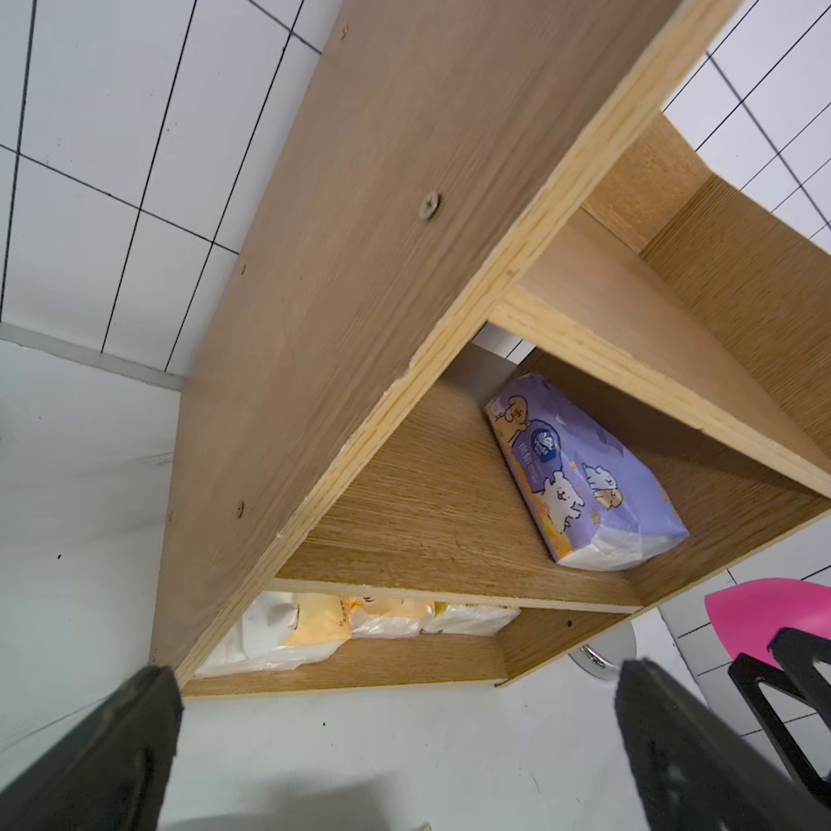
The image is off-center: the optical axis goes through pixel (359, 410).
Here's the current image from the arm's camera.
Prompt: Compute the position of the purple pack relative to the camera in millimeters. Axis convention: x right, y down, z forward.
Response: (142, 53, 308)

